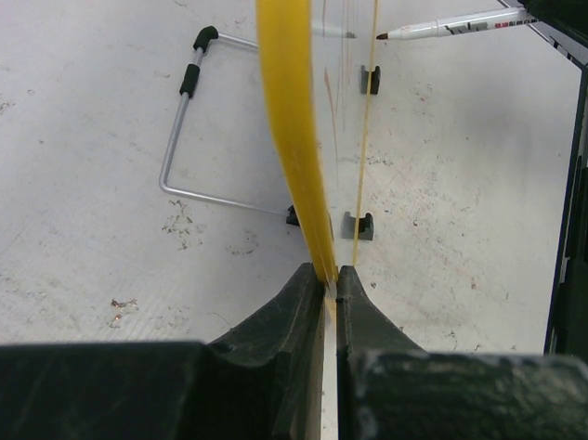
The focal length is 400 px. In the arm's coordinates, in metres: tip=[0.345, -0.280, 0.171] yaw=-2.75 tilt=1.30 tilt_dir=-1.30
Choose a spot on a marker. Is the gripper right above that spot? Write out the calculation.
Marker: at (508, 18)
Where the gripper would land: (243, 329)
Error right in the image ≈ 0.101 m
Error up in the image ≈ 0.164 m
Image right, in the arm's axes = (cos(yaw), sin(yaw)) = (cos(-2.75), sin(-2.75)) = (-0.924, -0.382)
Image up, in the arm's axes = (-sin(yaw), cos(yaw)) = (0.382, -0.924)
Move = error right · image right + error up · image up = 0.101 · (-0.924, -0.382) + 0.164 · (0.382, -0.924) = (-0.031, -0.190) m
Target = tip + move = (0.345, -0.280) + (-0.031, -0.190) = (0.314, -0.470) m
Distance to move = √((-0.031)² + (-0.190)²) = 0.193 m
Lined up (within 0.02 m)? 0.193 ≥ 0.02, so no
